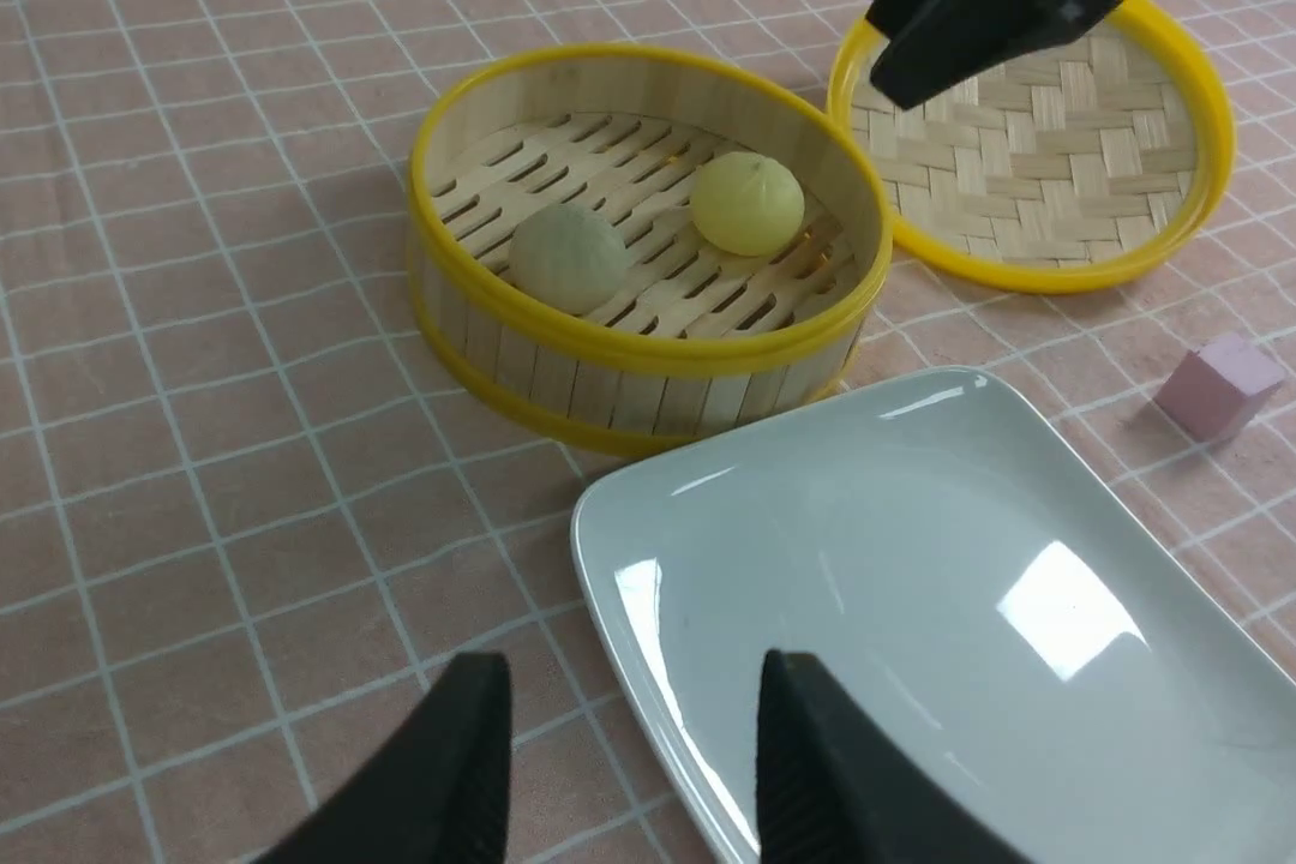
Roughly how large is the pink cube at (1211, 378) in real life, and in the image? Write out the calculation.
Real size ≈ 4.0 cm
Edges: (1185, 356), (1253, 416)
Apparent size = sqrt((1253 - 1185)^2 + (416 - 356)^2) = 91 px
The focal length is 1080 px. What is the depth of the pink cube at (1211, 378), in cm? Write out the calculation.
Distance = focal length * real size / apparent size = 1080 * 4.0 / 91 = 47.5 cm
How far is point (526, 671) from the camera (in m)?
0.39
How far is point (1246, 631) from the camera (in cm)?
44.8
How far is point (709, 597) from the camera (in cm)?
41.4
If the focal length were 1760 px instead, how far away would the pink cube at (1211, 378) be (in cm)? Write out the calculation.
Distance = focal length * real size / apparent size = 1760 * 4.0 / 91 = 77.4 cm
